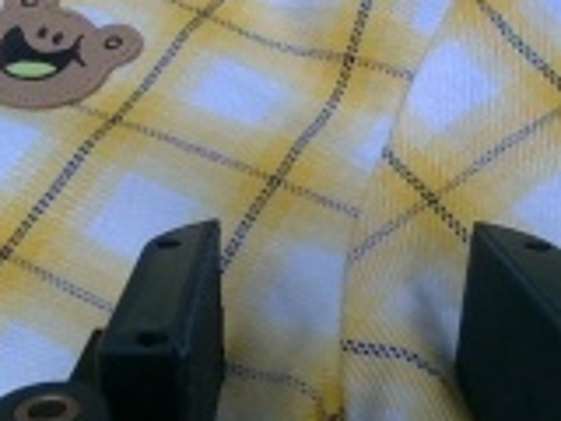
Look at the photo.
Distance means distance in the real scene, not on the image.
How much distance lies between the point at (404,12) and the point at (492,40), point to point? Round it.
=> 0.02 m.
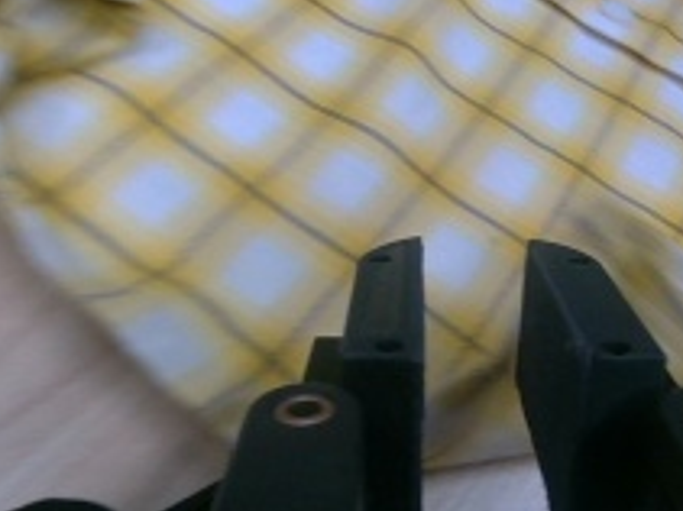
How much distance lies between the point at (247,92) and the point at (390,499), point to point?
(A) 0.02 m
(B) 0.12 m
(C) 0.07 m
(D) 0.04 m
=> (B)
